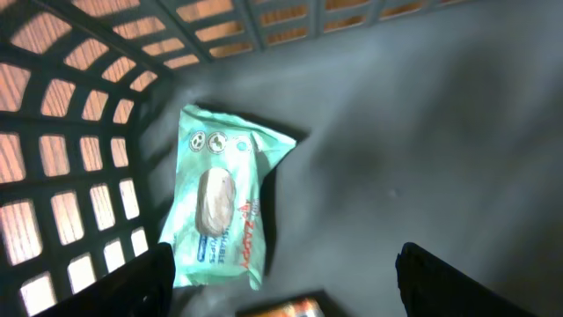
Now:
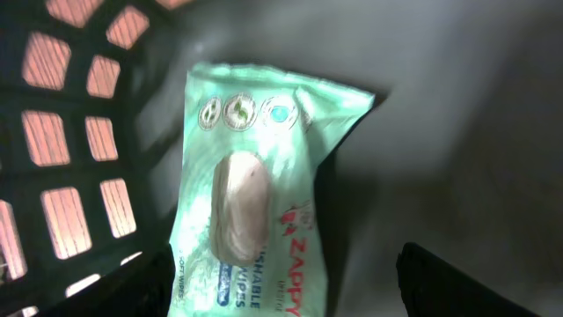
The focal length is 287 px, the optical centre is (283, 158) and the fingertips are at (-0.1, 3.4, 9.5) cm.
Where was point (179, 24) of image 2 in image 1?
[176, 77]
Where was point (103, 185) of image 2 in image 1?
[120, 183]
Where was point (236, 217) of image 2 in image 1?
[211, 207]
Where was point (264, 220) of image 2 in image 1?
[229, 209]
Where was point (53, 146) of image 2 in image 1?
[91, 158]
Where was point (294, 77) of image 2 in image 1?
[251, 124]
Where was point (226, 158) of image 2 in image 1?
[207, 171]
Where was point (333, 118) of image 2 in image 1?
[274, 150]
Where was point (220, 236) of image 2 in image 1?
[200, 219]
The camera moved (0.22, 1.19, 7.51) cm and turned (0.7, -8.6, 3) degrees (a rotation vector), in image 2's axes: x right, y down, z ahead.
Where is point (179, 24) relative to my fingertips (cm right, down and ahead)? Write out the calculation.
Same point in image 1: (176, 77)
Lens distortion: small
Corrected for the turn = (176, 77) rotated by (-0.7, 8.6, -3) degrees = (219, 89)
Shift in y = 89 − 24 = 65 px
Pixels from centre = 89 − 158 = -69 px
Depth = (focal length × move down − pixels from centre × move ahead) ÷ shift = (287 × 1.19 − (-69) × 7.51) ÷ 65 = (341.53 − (-518.19)) ÷ 65 = 859.72 ÷ 65 = 13.2 cm
Right of the camera ≈ -4.9 cm
Down from the camera ≈ -6.3 cm
From the fingertips = (right, down, depth) − fingertips = (-4.9, -6.3, 13.2) − (-0.1, 3.4, 9.5) = (-4.8, -9.7, 3.7) cm
Would the fingertips close on that exact spot? no
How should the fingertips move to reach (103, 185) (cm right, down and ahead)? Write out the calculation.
Same point in image 1: (120, 183)
Lens distortion: small
Corrected for the turn = (120, 183) rotated by (-0.7, 8.6, -3) degrees = (174, 192)
Shift in x = 174 − 103 = 71 px
Pixels from centre = 174 − 283 = -109 px
Depth = (focal length × move right − pixels from centre × move ahead) ÷ shift = (287 × 0.22 − (-109) × 7.51) ÷ 71 = (63.14 − (-818.59)) ÷ 71 = 881.73 ÷ 71 = 12.4 cm
Right of the camera = (x − centre x) × depth ÷ focal length = (103 − 283) × 12.4 ÷ 287 = -7.8 cm
Down from the camera = (y − centre y) × depth ÷ focal length = (185 − 158) × 12.4 ÷ 287 = 1.2 cm
From the fingertips = (right, down, depth) − fingertips = (-7.8, 1.2, 12.4) − (-0.1, 3.4, 9.5) = (-7.7, -2.2, 2.9) cm
Would the fingertips close on that exact spot? no
